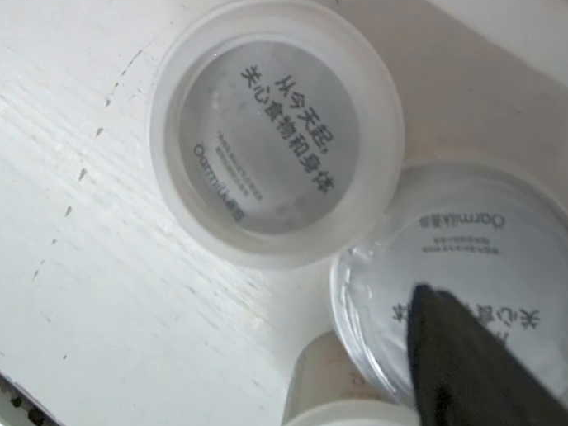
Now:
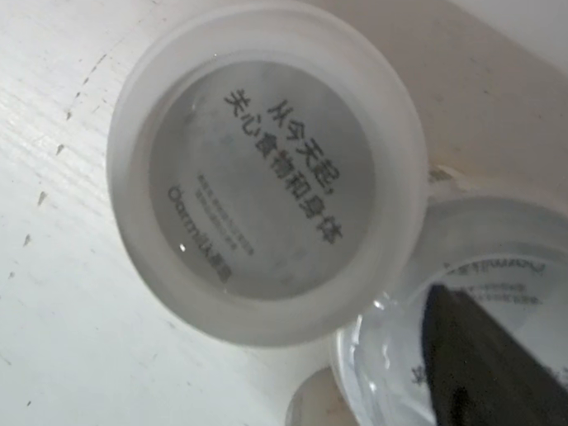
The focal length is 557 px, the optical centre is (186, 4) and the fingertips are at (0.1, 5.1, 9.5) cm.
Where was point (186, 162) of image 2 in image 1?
[208, 124]
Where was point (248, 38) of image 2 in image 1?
[260, 23]
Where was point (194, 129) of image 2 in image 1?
[215, 97]
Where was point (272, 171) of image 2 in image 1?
[277, 132]
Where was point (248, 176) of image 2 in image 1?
[258, 136]
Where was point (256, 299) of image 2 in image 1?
[263, 233]
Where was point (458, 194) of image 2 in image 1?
[433, 160]
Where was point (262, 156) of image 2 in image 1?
[270, 120]
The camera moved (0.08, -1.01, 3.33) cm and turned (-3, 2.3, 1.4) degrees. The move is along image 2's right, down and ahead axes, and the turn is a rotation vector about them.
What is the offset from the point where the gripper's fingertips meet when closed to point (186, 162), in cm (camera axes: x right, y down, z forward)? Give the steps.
In image 1: (208, 124)
Lens distortion: small
With the camera's turn undone = (208, 124) rotated by (3, -2.3, -1.4) degrees = (188, 93)
Shift in y = 93 − 162 = -69 px
Pixels from centre = 93 − 4 = 89 px
Depth = (focal length × move down − pixels from centre × move ahead) ÷ shift = (557 × (-1.01) − 89 × 3.33) ÷ (-69) = (-562.57 − 296.37) ÷ (-69) = -858.94 ÷ (-69) = 12.4 cm
Right of the camera ≈ 0.0 cm
Down from the camera ≈ 3.3 cm
Offset = (right, down, depth) − fingertips = (0.0, 3.3, 12.4) − (0.1, 5.1, 9.5) = (-0.1, -1.8, 2.9) cm
Between the fingers? no
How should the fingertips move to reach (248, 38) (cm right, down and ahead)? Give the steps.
In image 1: (260, 23)
Lens distortion: small
With the camera's turn undone = (260, 23) rotated by (3, -2.3, -1.4) degrees = (237, -8)
Shift in y = -8 − 38 = -46 px
Pixels from centre = -8 − 4 = -12 px
Depth = (focal length × move down − pixels from centre × move ahead) ÷ shift = (557 × (-1.01) − (-12) × 3.33) ÷ (-46) = (-562.57 − (-39.96)) ÷ (-46) = -522.61 ÷ (-46) = 11.4 cm
Right of the camera = (x − centre x) × depth ÷ focal length = (248 − 186) × 11.4 ÷ 557 = 1.3 cm
Down from the camera = (y − centre y) × depth ÷ focal length = (38 − 4) × 11.4 ÷ 557 = 0.7 cm
Offset = (right, down, depth) − fingertips = (1.3, 0.7, 11.4) − (0.1, 5.1, 9.5) = (1.2, -4.4, 1.9) cm
Between the fingers? no
